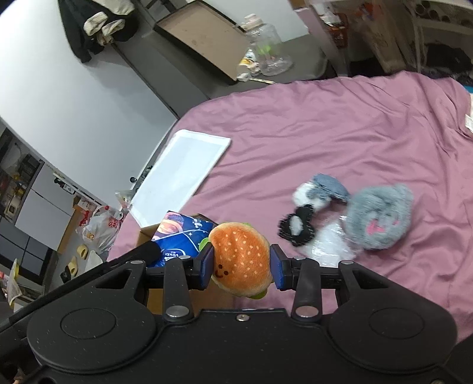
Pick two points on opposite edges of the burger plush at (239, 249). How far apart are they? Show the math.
Physical span ≈ 4.7 cm
Edge pixels: (237, 222), (243, 296)
Span in pixels = sqrt((243 - 237)^2 + (296 - 222)^2) = 74 px
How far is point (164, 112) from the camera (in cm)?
166.7
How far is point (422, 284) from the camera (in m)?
0.184
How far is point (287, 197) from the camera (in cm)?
35.5
